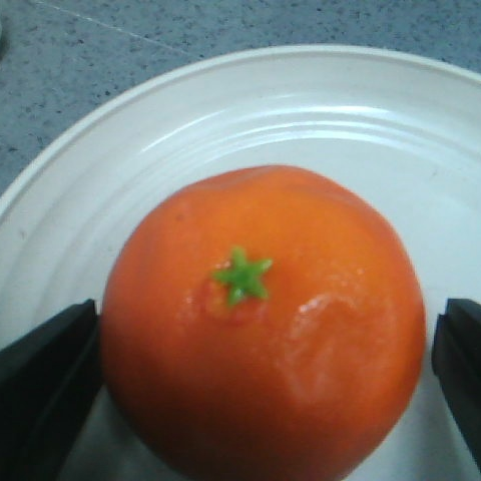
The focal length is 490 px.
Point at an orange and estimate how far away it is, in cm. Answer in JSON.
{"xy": [264, 321], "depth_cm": 7.6}
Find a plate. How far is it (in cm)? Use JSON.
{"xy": [469, 170], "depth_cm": 16.6}
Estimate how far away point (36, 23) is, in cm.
21.2
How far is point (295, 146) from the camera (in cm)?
16.9
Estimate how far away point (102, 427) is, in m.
0.122
